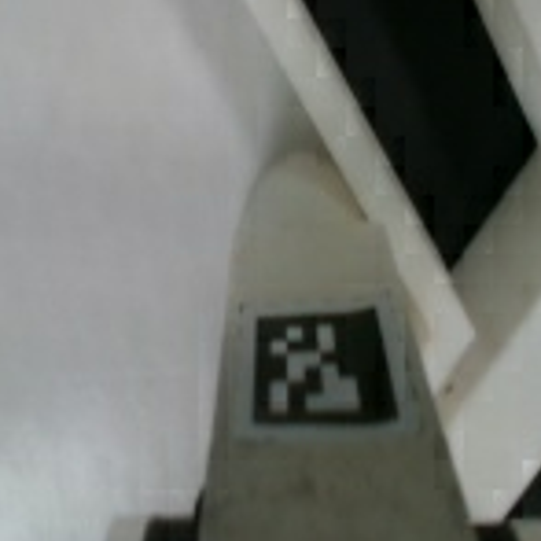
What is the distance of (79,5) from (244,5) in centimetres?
3.7

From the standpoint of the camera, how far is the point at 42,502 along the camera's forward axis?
0.160 metres

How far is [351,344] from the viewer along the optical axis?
8.3 cm

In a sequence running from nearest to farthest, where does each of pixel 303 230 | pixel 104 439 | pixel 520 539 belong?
pixel 520 539, pixel 303 230, pixel 104 439

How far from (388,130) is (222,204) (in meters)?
0.043

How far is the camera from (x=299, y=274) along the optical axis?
0.313 ft

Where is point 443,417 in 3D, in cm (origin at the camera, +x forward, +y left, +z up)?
(13.1, -3.9, -1.9)

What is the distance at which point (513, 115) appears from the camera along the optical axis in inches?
5.69

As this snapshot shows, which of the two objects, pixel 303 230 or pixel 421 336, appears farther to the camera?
pixel 421 336

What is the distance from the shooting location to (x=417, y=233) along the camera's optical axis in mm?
121

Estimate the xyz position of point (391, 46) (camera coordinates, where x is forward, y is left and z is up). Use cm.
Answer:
(13.9, -2.9, 3.1)

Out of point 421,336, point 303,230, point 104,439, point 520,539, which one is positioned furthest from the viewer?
point 104,439

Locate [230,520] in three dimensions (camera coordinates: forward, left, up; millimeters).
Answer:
(65, 4, -16)

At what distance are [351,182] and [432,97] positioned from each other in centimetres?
3.7

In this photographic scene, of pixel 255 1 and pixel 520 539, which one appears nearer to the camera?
pixel 520 539

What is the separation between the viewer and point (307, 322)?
8.7cm

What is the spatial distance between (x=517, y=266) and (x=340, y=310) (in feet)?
0.214

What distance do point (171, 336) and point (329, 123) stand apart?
58mm

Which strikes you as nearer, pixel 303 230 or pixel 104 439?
pixel 303 230

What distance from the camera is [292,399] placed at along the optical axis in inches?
3.00

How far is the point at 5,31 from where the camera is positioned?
0.439 ft

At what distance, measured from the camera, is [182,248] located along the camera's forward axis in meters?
0.146
